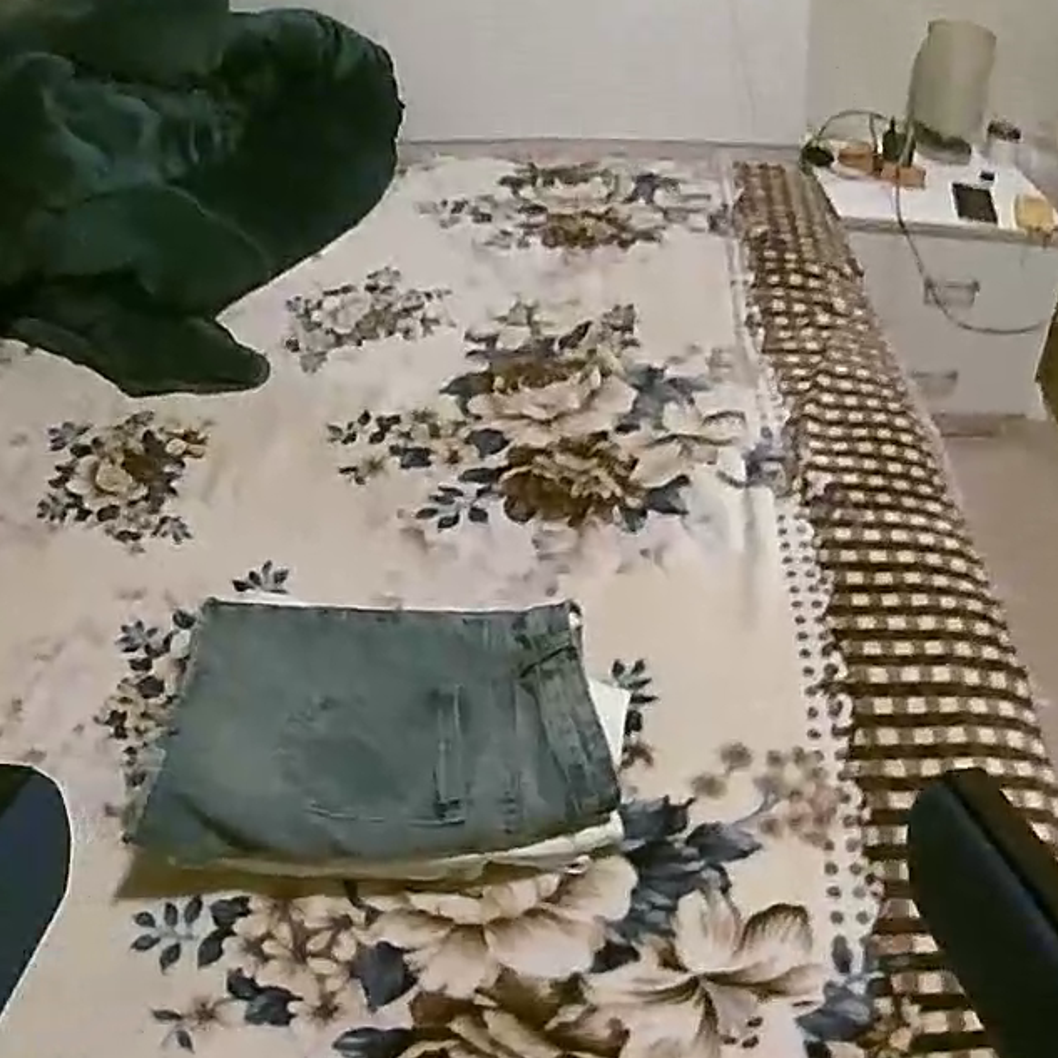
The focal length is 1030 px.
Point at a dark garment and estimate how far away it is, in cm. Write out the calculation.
Location: (328, 731)
Opposite edges: (167, 732), (600, 732)
Apparent span = 600 - 167 = 433 px
True span ≈ 31.6 cm
Distance from the camera = focal length * true span / apparent span = 1030 * 31.6 / 433 = 75.2 cm
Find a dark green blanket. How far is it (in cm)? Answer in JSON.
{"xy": [69, 172], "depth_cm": 127.2}
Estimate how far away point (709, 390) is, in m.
1.192
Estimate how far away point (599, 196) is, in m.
1.636
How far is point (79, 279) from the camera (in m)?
1.278
